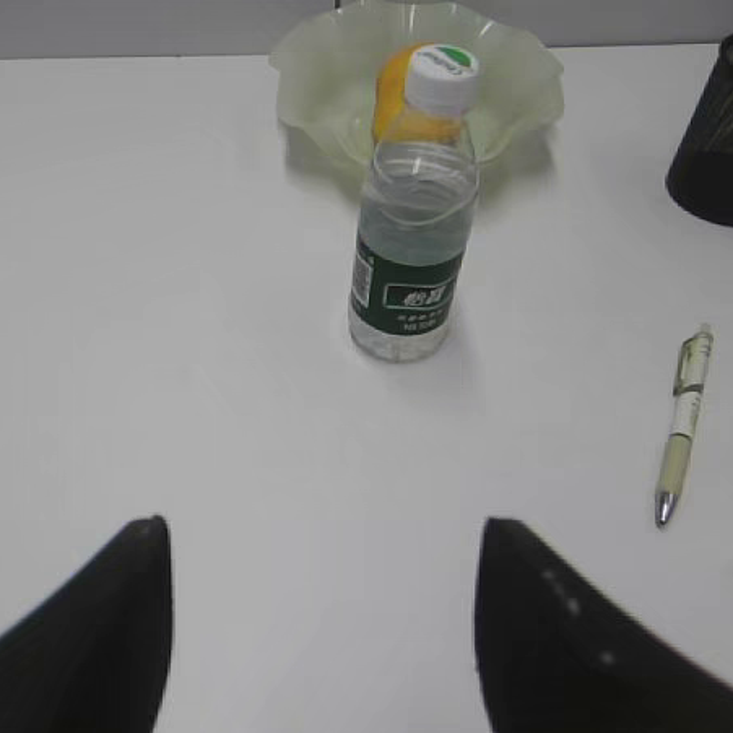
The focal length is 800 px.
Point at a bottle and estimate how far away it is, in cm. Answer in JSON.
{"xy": [421, 182], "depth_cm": 36.8}
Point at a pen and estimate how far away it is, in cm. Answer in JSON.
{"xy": [688, 386], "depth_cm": 43.0}
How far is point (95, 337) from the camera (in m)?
0.462
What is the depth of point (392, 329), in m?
0.434
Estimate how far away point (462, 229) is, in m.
0.391
